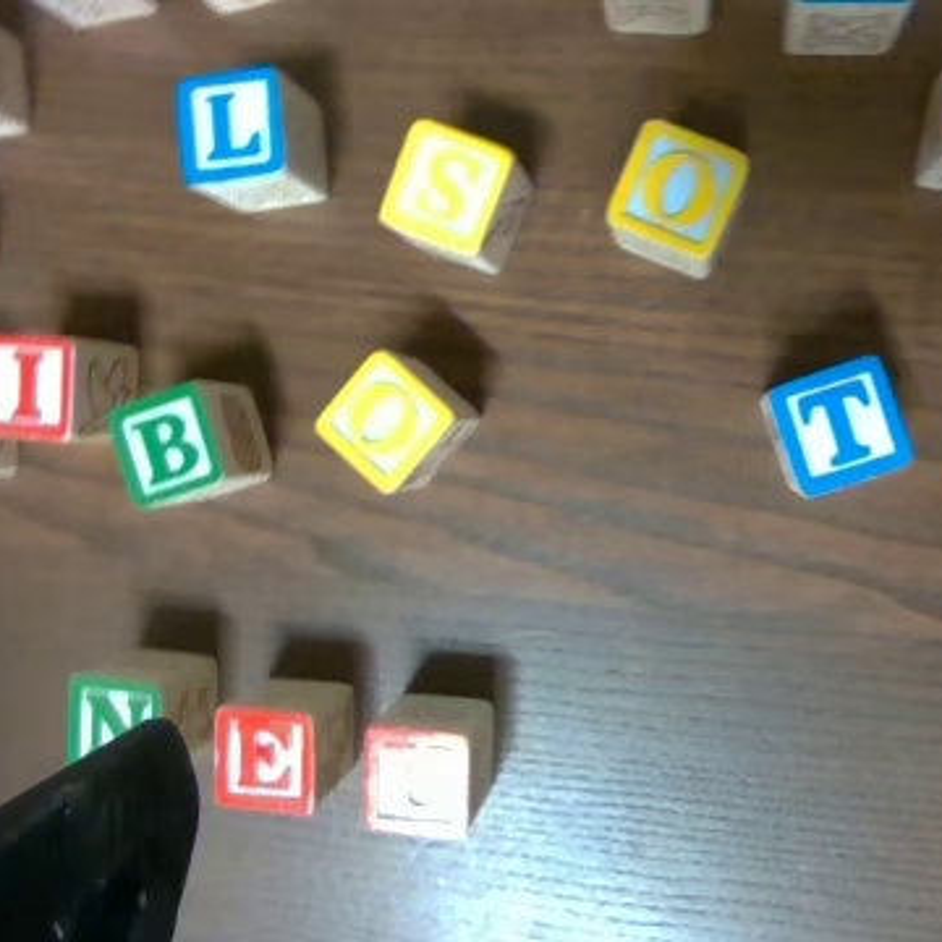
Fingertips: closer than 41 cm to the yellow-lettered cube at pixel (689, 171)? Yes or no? yes
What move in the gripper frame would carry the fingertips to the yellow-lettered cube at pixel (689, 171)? right: 2.3 cm, then up: 5.0 cm, then forward: 16.2 cm
